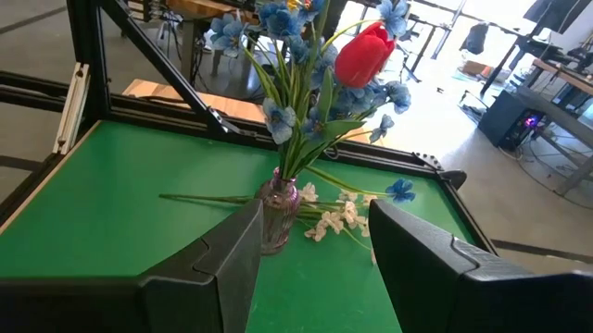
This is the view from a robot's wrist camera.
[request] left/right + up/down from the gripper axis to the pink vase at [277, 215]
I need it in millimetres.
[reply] 33 to the left and 138 down
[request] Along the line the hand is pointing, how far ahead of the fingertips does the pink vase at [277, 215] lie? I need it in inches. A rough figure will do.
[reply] 9
